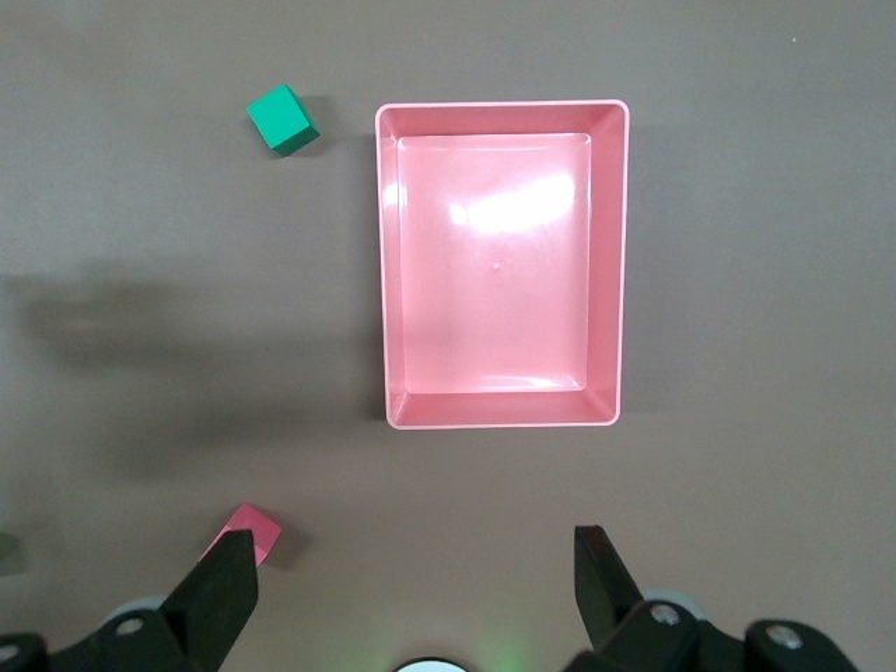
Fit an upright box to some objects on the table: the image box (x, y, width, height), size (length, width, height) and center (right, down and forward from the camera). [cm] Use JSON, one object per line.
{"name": "green cube", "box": [246, 84, 75, 71], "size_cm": [5.4, 5.3, 4.8], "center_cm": [-17.3, -22.9, 58.3]}
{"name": "pink plastic bin", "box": [375, 101, 254, 327], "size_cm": [32.7, 25.0, 7.8], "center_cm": [5.6, -7.2, 59.2]}

